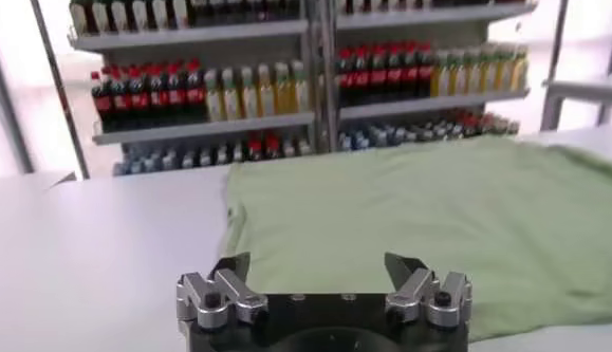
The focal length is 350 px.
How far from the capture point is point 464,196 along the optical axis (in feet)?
1.480

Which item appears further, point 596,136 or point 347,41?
point 347,41

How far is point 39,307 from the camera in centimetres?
30.0

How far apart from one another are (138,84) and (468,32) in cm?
127.6

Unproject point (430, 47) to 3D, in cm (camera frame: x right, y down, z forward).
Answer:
(49.1, -50.7, 137.3)

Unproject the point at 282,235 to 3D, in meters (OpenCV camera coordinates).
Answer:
(-0.026, 0.066, 0.390)

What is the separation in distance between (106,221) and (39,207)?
13.7cm

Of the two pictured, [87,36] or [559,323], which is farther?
[87,36]

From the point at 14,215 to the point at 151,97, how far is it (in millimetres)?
825

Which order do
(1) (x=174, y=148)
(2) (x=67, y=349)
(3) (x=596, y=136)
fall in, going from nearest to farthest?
(2) (x=67, y=349) < (3) (x=596, y=136) < (1) (x=174, y=148)

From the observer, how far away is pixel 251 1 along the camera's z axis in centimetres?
119.4

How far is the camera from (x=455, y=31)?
1.395 m

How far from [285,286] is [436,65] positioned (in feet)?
3.995

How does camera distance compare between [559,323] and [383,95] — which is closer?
[559,323]

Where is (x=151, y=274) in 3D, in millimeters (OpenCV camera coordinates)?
(-150, 95, 331)

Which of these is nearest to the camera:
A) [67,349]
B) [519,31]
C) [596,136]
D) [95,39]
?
[67,349]

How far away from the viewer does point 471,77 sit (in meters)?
1.332

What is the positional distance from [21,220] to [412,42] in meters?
1.344

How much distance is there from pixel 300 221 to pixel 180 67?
1.043 m

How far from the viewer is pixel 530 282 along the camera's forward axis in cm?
30.4

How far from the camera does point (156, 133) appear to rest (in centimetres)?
118.5

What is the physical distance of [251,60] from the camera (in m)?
1.311

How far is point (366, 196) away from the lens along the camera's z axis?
46.3cm
